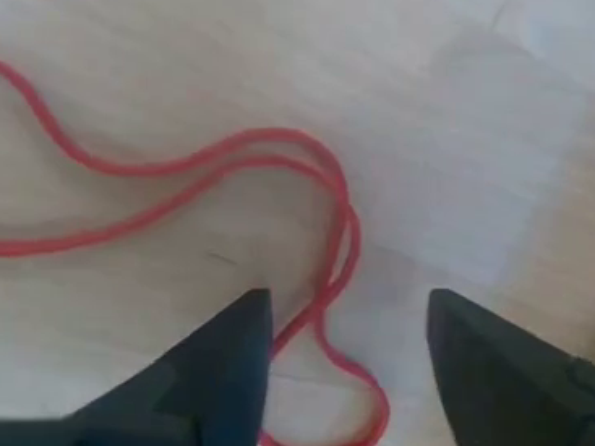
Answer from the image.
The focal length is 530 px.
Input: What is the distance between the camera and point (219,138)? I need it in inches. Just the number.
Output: 3.8
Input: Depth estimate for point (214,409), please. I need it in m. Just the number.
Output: 0.070
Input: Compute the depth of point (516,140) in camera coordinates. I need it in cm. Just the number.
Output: 11.2
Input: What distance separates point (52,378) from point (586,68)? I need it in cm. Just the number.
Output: 12.5
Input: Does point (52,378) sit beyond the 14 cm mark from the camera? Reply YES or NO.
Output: NO.
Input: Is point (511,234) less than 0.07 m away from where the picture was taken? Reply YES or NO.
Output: NO.
